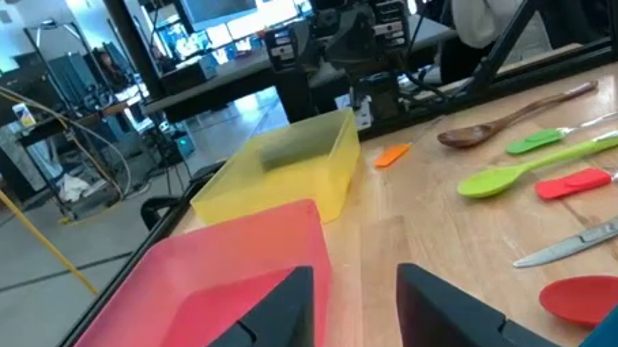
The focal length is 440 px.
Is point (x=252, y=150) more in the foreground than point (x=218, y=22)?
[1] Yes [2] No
[1] Yes
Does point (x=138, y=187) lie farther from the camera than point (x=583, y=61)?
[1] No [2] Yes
[2] Yes
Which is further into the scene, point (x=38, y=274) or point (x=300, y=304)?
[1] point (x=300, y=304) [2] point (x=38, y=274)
[2] point (x=38, y=274)
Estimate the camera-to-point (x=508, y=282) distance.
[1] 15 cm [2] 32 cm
[2] 32 cm
